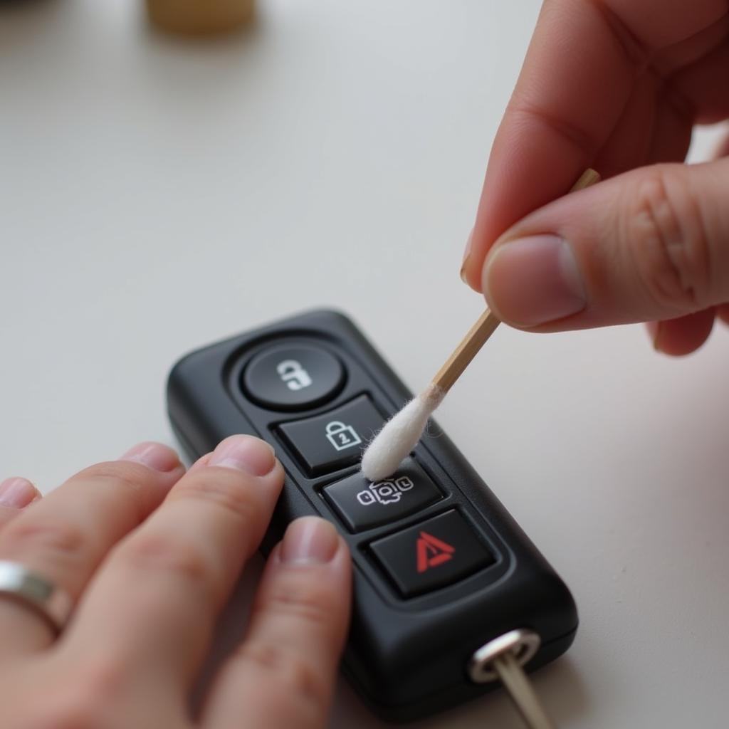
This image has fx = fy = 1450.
what is distance of the black key fob at (x=386, y=523) to the camera
Tell me briefly.

The depth is 20.2 cm.

Give me the range from the camera to the key fob button at (x=431, y=554). Tell me briefly.

19.8 cm, roughly.

how far away is the wooden swab stick at (x=433, y=394) from the camera in this shot
Tell me briefly.

21.0 cm.

Is the surface at (x=205, y=488) less than 40 cm out from the lens?

yep

the camera and the lock button at (x=333, y=436) more than 30 cm apart?

nope

How far from the wooden swab stick at (x=433, y=394) is the key fob button at (x=431, y=554)? Tell me briefly.

It comes to 2.5 cm.

Work out how far the surface at (x=347, y=391) is from the camera's viewpoint. Tell me briefly.

It's 22.6 cm away.

